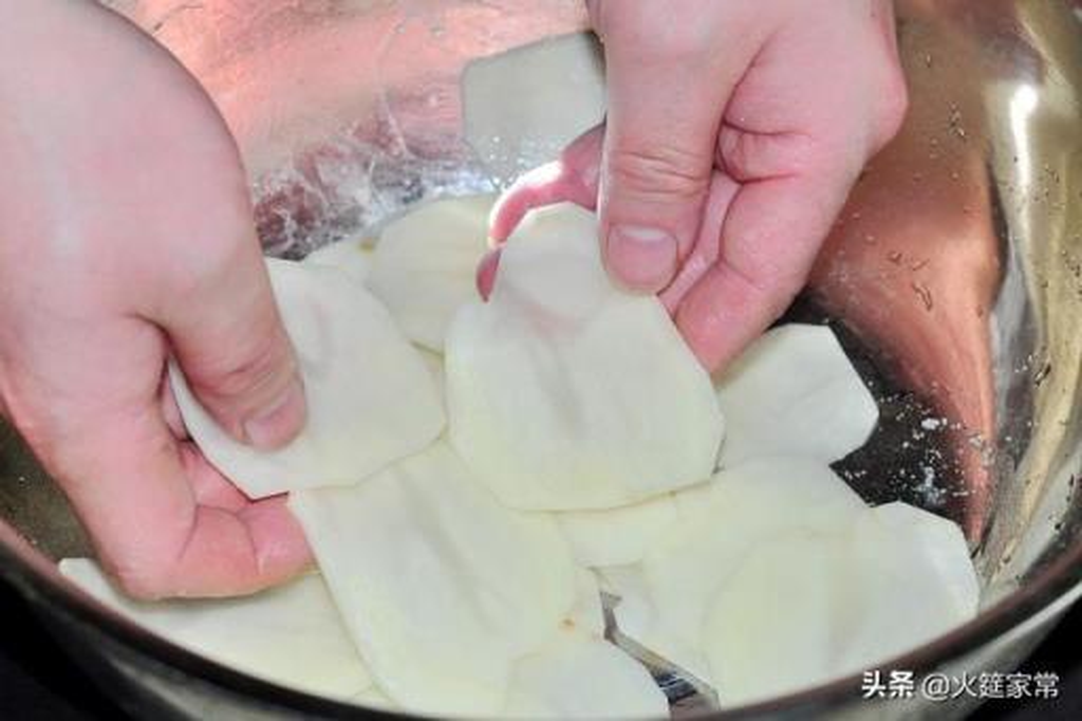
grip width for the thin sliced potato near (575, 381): 52 mm
